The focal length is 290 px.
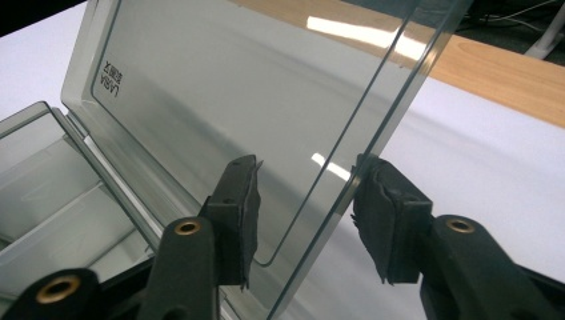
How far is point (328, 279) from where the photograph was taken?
0.463 ft

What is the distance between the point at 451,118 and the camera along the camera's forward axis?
0.192m

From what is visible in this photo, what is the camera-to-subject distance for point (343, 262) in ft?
0.477

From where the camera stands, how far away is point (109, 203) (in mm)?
144

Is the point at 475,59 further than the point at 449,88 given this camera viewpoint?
Yes

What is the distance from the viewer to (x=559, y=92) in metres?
0.218

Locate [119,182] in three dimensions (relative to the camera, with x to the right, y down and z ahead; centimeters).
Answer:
(-8.2, 1.1, 14.5)

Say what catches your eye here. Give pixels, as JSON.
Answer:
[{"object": "raised lid", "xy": [253, 100]}]

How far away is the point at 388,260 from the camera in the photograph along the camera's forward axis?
75 mm

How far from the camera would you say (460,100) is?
20.0 cm

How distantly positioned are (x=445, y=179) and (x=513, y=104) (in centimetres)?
10.9

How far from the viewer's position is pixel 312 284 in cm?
14.0

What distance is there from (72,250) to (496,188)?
0.224 metres

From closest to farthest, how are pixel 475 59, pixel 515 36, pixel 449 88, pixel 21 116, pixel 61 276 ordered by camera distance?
pixel 61 276, pixel 21 116, pixel 449 88, pixel 475 59, pixel 515 36

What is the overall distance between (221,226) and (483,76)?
0.261m

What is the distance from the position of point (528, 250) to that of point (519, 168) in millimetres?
50

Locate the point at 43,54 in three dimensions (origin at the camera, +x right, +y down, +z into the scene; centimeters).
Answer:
(-25.7, -11.4, 30.9)

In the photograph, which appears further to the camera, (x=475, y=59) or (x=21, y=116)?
(x=475, y=59)
